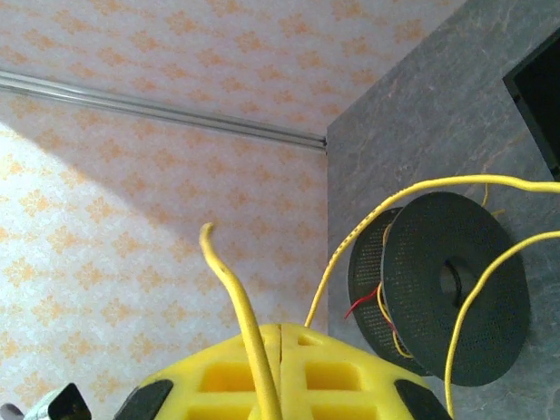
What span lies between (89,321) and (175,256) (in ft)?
0.704

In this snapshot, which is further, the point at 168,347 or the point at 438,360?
the point at 168,347

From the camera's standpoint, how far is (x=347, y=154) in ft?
2.723

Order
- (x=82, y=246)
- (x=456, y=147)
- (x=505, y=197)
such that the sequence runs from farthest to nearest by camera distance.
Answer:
(x=82, y=246), (x=456, y=147), (x=505, y=197)

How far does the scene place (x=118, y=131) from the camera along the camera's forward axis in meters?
0.833

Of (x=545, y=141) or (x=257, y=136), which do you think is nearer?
(x=545, y=141)

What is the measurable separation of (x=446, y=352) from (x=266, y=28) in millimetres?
565

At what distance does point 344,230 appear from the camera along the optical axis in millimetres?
804

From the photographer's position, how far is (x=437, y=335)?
0.343 metres

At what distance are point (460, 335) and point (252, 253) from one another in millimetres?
586

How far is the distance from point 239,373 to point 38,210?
2.730ft

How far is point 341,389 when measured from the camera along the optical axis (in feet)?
0.241

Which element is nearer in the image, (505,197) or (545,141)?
(545,141)

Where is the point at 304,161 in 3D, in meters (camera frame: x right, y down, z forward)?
(0.069, -0.138, 0.994)

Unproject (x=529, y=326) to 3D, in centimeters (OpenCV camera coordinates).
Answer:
(28.2, 13.1, 39.6)

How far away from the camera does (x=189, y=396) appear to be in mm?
60

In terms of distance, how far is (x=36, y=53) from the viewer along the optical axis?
0.700m

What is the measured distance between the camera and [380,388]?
61 millimetres

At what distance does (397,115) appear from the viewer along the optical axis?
668mm

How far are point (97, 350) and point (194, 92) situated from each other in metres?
0.591

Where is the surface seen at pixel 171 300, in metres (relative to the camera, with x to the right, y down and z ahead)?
(-0.242, 0.201, 0.790)

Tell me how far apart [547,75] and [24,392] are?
0.946 meters

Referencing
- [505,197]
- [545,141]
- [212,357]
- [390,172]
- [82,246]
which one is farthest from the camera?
[82,246]
